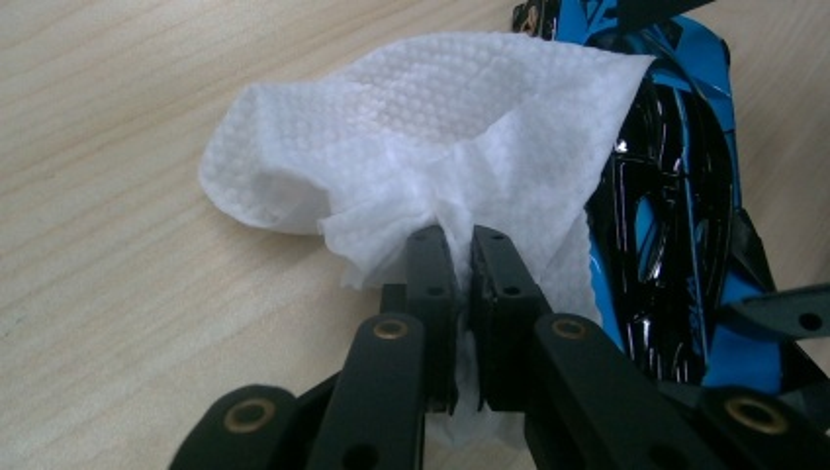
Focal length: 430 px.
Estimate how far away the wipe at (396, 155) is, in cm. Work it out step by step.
True span ≈ 8.4 cm
Edges: (217, 130), (595, 183)
Apparent span = sqrt((595 - 217)^2 + (183 - 130)^2) = 382 px
Depth = focal length * true span / apparent span = 430 * 8.4 / 382 = 9.5 cm
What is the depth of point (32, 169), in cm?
10.4
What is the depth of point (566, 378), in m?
0.05
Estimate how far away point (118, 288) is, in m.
0.10
